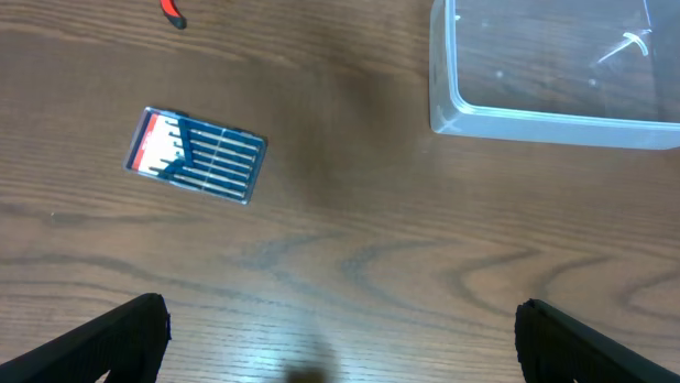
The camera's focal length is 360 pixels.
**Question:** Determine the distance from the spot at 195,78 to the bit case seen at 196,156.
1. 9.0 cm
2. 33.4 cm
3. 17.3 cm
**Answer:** 1. 9.0 cm

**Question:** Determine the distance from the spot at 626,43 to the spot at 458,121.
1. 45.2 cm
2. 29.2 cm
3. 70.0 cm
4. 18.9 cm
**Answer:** 2. 29.2 cm

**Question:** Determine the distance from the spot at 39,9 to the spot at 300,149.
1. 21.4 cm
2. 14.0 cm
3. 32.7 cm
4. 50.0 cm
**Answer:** 3. 32.7 cm

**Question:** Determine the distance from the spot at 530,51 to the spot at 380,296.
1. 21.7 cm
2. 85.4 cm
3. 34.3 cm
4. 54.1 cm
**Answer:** 3. 34.3 cm

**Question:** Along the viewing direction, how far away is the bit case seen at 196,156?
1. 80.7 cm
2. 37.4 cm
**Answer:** 2. 37.4 cm

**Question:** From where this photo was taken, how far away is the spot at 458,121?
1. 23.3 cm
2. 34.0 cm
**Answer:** 2. 34.0 cm

